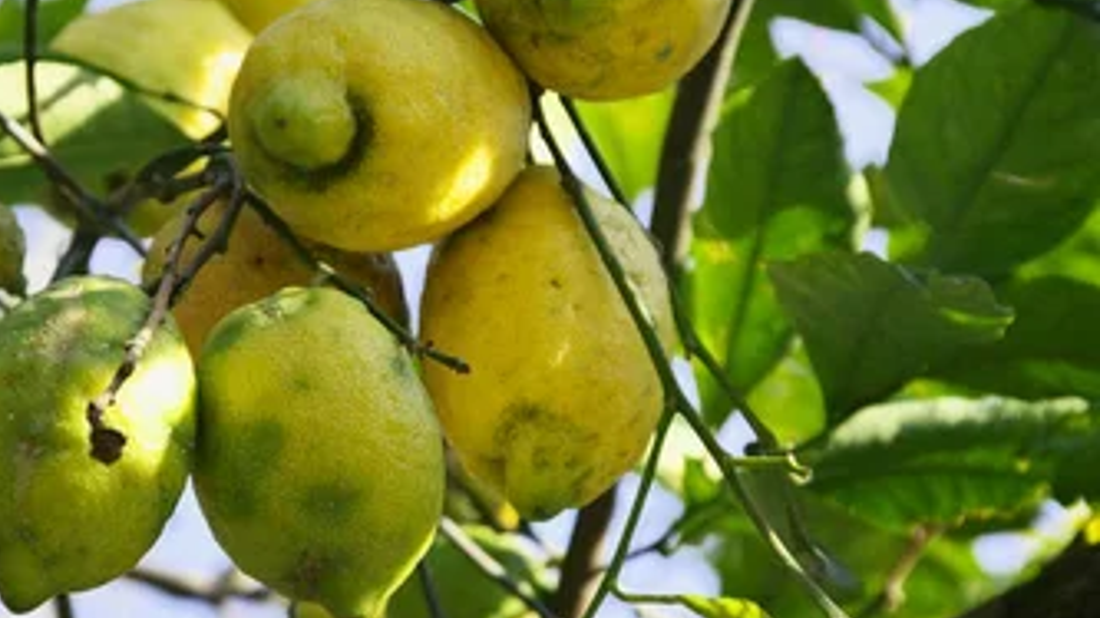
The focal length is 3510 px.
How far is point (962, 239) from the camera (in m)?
0.987
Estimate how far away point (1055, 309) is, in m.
0.967
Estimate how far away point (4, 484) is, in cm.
70.6
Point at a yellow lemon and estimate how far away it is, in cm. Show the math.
Location: (543, 345)
Endpoints: (536, 170), (550, 513)
Apparent size = √((550 − 536)² + (513 − 170)²) = 343 px
Real size ≈ 7.9 cm
Distance = focal length × real size / apparent size = 3510 × 7.9 / 343 = 80.8 cm
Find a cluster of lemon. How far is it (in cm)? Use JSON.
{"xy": [338, 355], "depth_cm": 74.0}
